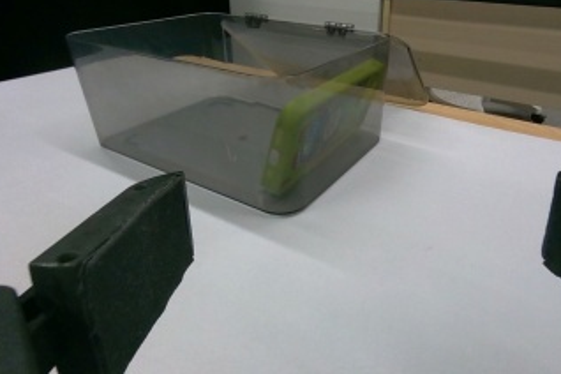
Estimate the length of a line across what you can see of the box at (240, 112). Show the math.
Physical size ~ 25.2 cm
Edges: (87, 98), (380, 125)
Size in pixels = sqrt((380 - 87)**2 + (125 - 98)**2) = 294 px
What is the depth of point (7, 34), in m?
1.185
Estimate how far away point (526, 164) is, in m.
0.337
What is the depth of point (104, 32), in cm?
33.6
